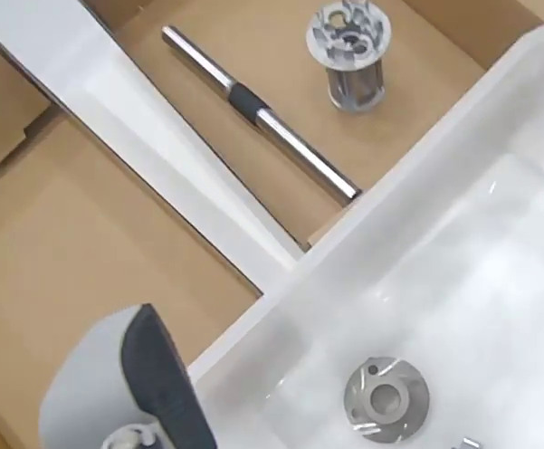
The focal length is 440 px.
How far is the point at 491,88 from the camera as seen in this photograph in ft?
0.764

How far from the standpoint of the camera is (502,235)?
286mm

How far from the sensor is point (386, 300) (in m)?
0.288

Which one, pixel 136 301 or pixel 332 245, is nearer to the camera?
pixel 332 245

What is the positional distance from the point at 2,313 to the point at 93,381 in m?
0.306

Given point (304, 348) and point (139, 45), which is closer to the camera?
point (304, 348)

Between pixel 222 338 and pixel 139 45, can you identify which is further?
pixel 139 45

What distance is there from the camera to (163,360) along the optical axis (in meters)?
0.110

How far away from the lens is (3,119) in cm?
39.2

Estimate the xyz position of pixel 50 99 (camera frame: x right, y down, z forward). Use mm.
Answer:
(-176, -97, 401)

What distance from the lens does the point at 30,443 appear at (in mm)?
303

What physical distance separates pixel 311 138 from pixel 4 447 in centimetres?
31.3

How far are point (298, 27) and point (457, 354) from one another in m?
0.294

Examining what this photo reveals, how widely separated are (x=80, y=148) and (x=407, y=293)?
28.5 centimetres

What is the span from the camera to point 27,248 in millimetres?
366

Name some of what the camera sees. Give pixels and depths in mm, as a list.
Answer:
- round flanged hub (387, 398): 251 mm
- steel shaft (255, 112): 356 mm
- slotted cylindrical fitting (350, 53): 304 mm

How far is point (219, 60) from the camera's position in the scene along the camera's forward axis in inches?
15.78

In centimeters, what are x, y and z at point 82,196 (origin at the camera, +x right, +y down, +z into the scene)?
(-14.5, -1.9, 37.3)
